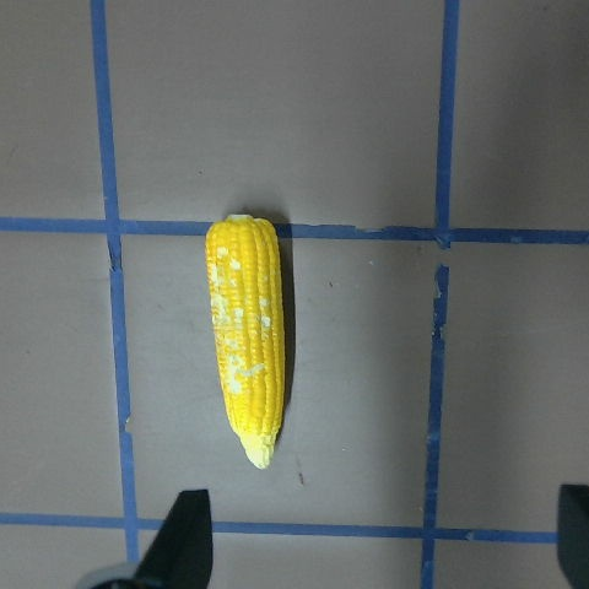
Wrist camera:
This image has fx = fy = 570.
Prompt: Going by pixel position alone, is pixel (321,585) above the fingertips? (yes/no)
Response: No.

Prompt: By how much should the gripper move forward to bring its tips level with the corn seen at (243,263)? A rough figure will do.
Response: 8 in or so.

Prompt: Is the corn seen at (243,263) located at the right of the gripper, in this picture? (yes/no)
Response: No

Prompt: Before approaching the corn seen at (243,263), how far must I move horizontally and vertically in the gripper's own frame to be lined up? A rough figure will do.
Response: Move 3 in left and 2 in up.

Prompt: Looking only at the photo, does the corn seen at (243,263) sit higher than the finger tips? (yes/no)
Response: Yes.

